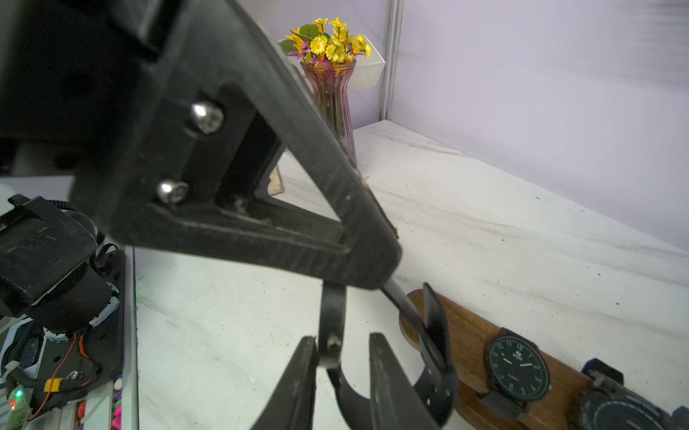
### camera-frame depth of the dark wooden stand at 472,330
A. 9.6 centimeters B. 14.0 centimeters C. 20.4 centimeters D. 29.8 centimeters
C

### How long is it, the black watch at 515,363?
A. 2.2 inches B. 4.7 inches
A

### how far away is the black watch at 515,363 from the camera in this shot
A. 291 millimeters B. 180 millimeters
B

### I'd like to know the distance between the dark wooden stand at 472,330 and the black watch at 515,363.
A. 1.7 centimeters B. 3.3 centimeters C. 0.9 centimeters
B

